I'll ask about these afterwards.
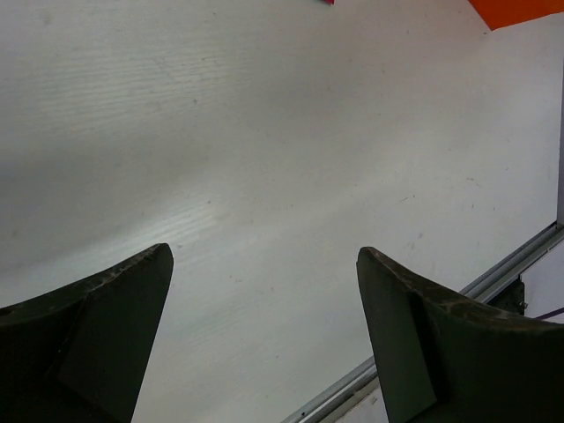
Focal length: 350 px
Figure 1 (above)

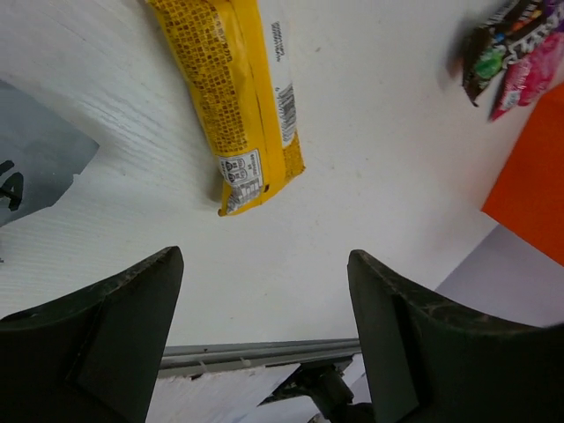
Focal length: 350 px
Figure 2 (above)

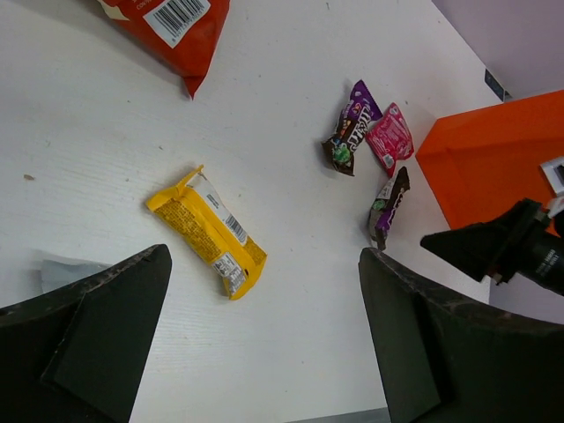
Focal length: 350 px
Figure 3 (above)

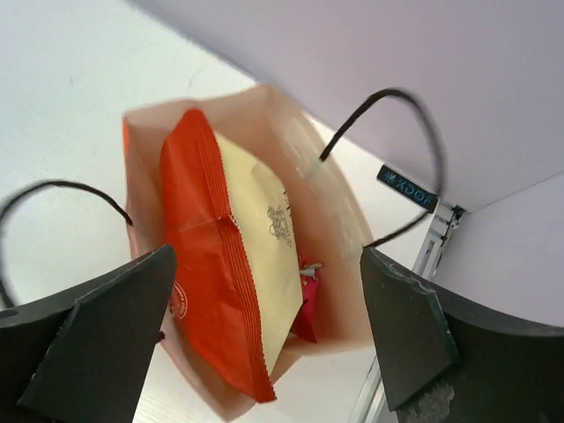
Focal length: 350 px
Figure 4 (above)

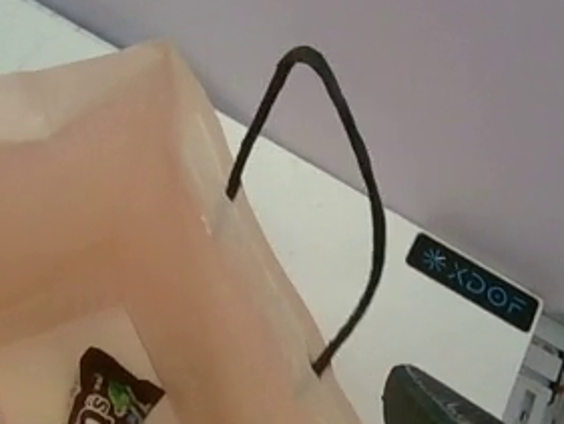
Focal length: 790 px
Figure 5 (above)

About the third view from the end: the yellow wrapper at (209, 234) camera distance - 32.2 centimetres.
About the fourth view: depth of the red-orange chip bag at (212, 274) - 20.4 centimetres.
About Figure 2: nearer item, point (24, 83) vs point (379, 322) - Point (379, 322).
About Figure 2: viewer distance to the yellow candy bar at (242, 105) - 15.6 centimetres.
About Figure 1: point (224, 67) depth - 23.7 centimetres.
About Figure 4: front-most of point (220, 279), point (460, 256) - Point (220, 279).
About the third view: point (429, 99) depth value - 61.3 centimetres.
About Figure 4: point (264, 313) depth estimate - 20.7 centimetres.
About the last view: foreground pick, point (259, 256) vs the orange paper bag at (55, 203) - Point (259, 256).
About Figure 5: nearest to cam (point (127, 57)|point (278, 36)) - Point (127, 57).
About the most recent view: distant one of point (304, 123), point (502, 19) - Point (304, 123).
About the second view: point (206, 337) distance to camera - 31.5 centimetres.
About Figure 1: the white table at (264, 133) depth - 26.2 centimetres.
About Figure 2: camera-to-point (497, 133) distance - 40.5 centimetres.
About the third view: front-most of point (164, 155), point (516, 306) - Point (164, 155).
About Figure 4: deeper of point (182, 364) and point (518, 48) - Point (518, 48).
